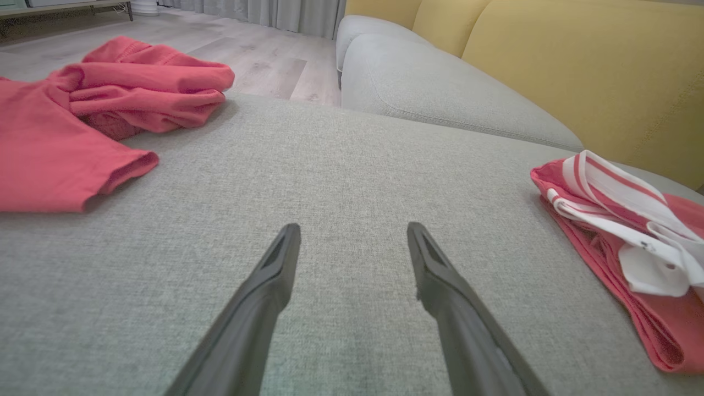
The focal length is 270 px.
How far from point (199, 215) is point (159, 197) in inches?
1.20

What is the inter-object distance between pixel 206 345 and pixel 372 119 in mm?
319

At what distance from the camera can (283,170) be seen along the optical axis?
8.06 inches

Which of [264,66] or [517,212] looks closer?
[517,212]

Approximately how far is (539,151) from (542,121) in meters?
0.35

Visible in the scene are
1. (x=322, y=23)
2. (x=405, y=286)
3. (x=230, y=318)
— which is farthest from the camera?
(x=322, y=23)

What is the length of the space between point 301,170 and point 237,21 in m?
3.69

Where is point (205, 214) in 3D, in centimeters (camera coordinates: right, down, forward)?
(-8.7, 0.2, 15.9)

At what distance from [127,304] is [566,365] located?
212 millimetres

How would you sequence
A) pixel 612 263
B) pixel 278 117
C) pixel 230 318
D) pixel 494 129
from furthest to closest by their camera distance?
pixel 494 129
pixel 278 117
pixel 612 263
pixel 230 318

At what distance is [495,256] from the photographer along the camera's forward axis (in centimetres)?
17.7

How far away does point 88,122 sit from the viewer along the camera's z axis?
0.18 m

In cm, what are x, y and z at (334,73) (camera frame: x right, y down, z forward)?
(-13.0, -99.9, 194.2)

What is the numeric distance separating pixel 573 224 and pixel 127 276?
297mm

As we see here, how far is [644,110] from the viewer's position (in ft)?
1.85

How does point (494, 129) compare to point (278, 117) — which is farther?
point (494, 129)

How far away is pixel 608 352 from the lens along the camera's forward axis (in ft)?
0.46

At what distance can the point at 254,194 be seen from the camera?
18.0 centimetres

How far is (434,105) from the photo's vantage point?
56.7 cm

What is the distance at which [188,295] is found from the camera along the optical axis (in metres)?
0.12

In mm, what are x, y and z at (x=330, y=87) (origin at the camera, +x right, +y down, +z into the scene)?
(-132, -774, 1677)

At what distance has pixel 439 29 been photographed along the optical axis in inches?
69.94

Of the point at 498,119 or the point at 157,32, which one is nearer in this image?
the point at 498,119
